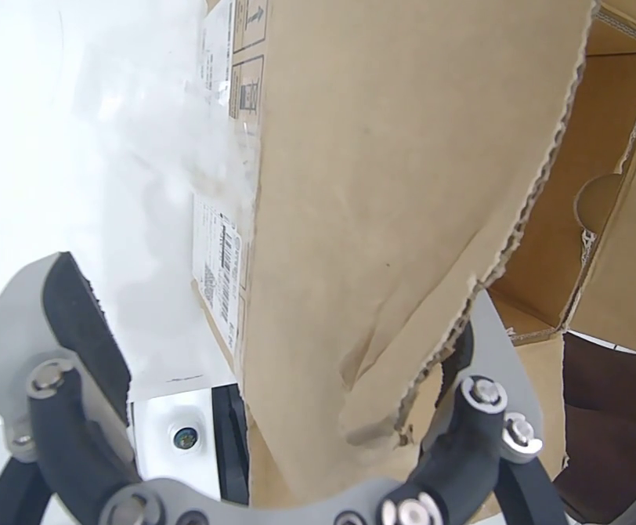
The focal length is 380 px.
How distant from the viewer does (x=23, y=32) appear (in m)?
0.223

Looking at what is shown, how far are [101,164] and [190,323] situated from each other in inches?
6.43

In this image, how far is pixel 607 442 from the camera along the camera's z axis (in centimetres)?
74.6

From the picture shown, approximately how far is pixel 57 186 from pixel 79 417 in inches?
10.24

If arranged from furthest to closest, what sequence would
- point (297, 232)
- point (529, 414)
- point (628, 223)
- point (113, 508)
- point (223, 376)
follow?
point (223, 376) → point (628, 223) → point (297, 232) → point (529, 414) → point (113, 508)

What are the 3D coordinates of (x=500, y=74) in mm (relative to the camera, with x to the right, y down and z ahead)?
(33, -35, 72)

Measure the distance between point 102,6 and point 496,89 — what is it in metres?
0.289

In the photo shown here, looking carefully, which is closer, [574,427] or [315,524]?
[315,524]

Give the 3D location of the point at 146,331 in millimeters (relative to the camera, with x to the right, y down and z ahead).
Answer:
(-160, 64, 332)

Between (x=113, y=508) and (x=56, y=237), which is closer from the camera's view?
(x=113, y=508)

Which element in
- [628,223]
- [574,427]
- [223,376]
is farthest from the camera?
[574,427]

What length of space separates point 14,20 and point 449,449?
33.4 cm

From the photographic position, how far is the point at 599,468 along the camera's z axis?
72.9cm

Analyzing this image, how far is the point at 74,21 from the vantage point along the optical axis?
23.5cm

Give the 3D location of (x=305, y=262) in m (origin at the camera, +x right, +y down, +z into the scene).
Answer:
(-0.004, 0.000, 0.126)

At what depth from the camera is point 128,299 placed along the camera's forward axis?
31.5cm

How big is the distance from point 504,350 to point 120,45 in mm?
304

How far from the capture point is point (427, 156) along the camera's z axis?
0.085 metres

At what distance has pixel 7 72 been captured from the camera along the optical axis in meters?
0.225

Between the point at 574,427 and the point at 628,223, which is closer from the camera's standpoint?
the point at 628,223

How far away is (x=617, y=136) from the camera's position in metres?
0.311

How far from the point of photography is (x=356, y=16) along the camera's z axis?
0.098 metres

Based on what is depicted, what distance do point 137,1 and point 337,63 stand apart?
23.7 cm
